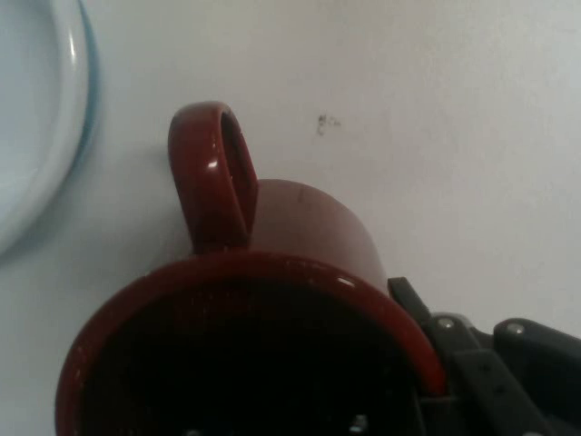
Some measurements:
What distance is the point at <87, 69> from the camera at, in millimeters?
About 189 mm
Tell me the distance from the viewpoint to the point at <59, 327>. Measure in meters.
About 0.265 m
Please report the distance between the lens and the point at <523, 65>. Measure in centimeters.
About 23.2 cm
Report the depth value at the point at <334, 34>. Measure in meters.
About 0.236 m
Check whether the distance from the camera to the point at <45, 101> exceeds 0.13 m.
Yes
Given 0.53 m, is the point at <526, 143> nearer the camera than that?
Yes
